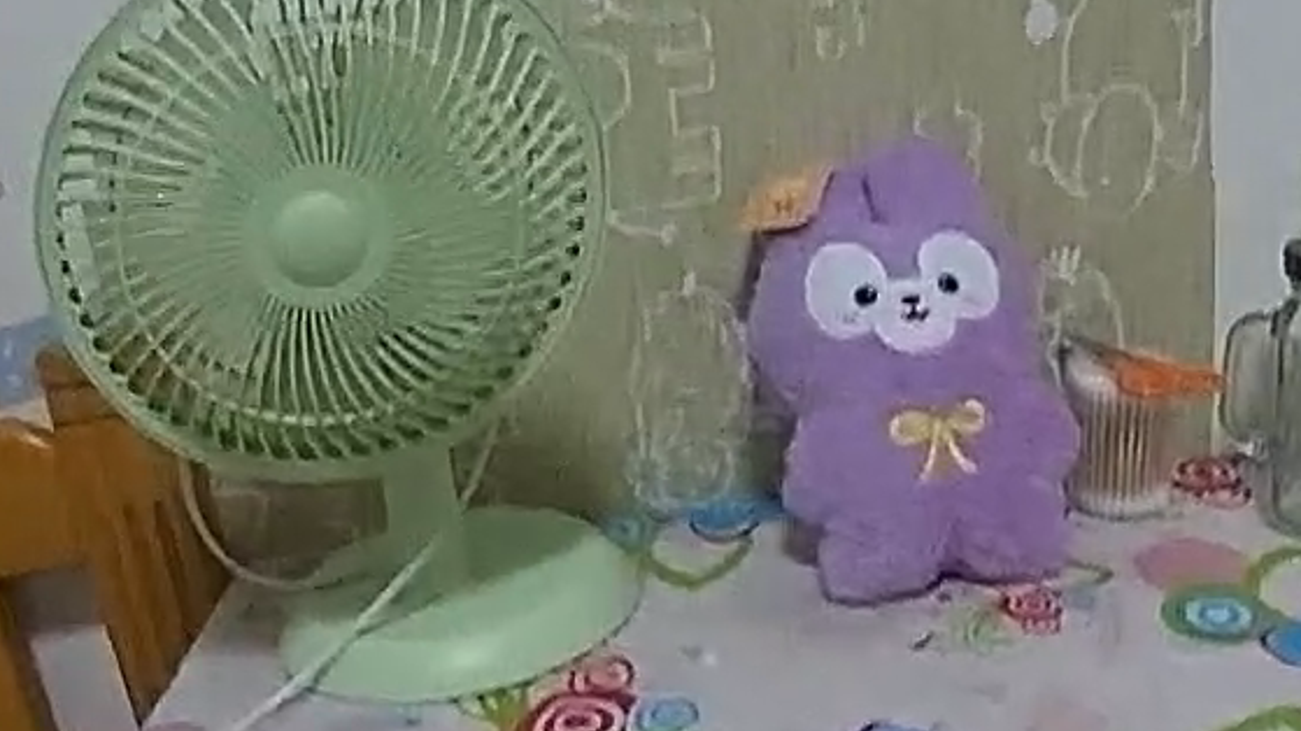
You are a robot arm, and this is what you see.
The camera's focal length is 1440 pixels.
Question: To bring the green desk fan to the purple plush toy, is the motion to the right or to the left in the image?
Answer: right

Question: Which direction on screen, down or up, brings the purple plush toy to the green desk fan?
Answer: up

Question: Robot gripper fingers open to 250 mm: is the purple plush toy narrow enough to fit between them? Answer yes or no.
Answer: Yes.

